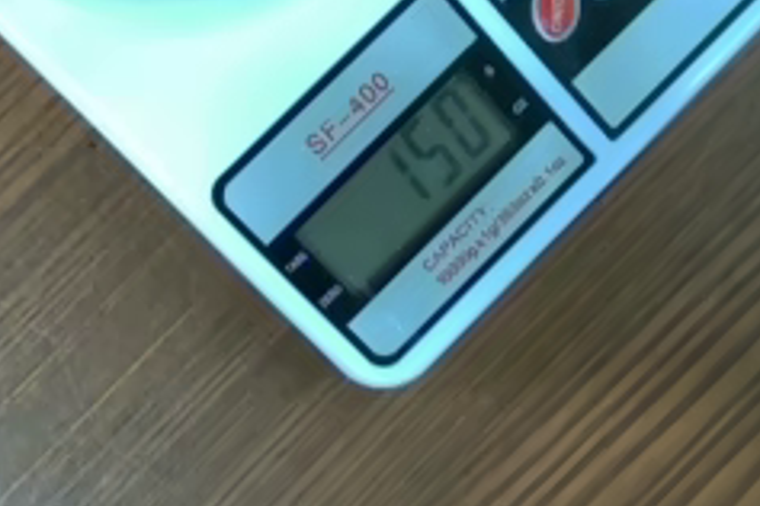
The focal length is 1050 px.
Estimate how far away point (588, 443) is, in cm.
25.5
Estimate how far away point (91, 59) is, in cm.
21.2
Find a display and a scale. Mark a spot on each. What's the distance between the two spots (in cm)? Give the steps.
Display: at (424, 168), depth: about 22.7 cm
Scale: at (383, 17), depth: about 22.1 cm
Gap across the image: about 3.3 cm
Depth gap = 22.7 - 22.1 = 0.6 cm
Distance = sqrt(gap across the image^2 + depth gap^2) = sqrt(3.3^2 + 0.6^2) = 3.4 cm
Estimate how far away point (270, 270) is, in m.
0.22
